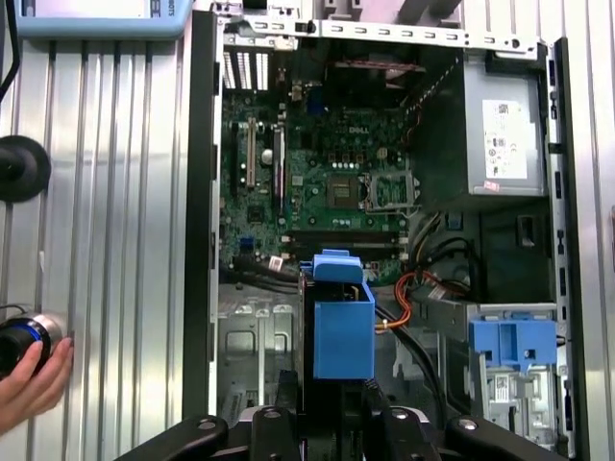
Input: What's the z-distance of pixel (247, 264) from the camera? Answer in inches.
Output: About 16.2 in.
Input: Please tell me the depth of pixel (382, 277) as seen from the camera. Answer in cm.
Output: Approximately 48.7 cm.
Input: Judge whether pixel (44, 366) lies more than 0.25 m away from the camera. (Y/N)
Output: Y
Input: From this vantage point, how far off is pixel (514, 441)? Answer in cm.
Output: Roughly 9.8 cm.
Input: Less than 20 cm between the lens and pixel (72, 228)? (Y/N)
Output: N
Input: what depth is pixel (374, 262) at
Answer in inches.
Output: Roughly 18.9 in from the viewpoint.
